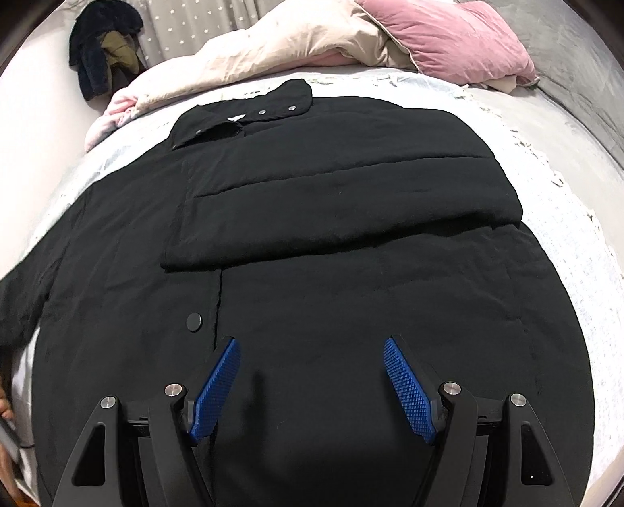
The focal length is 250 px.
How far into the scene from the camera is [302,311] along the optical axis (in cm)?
16.0

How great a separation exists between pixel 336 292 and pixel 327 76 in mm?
561

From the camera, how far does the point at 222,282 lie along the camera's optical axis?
0.180 meters

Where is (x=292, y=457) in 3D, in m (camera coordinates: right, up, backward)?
(-0.011, -0.114, -0.105)

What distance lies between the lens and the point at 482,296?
0.145 meters

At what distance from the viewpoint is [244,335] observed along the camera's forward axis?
15.3cm

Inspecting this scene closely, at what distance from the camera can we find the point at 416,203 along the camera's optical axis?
17.9 centimetres

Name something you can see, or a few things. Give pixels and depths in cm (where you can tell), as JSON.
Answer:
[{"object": "pink pillow", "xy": [452, 40]}, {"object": "starred curtain", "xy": [200, 23]}, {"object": "black coat", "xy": [312, 232], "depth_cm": 18.6}, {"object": "beige duvet", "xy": [280, 44]}, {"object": "bed", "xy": [573, 241]}]

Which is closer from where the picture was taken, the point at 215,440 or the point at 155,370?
the point at 215,440

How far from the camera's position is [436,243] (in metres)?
0.174

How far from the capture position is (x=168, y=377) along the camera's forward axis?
0.137 meters

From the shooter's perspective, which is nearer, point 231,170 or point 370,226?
point 370,226

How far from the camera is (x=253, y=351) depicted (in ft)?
0.481

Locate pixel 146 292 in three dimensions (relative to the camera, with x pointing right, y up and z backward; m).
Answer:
(-0.144, -0.031, -0.181)

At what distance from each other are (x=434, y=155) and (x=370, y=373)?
7.82 inches

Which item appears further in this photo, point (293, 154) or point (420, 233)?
point (293, 154)

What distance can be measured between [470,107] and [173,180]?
1.781ft

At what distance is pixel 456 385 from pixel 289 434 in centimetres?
9.7
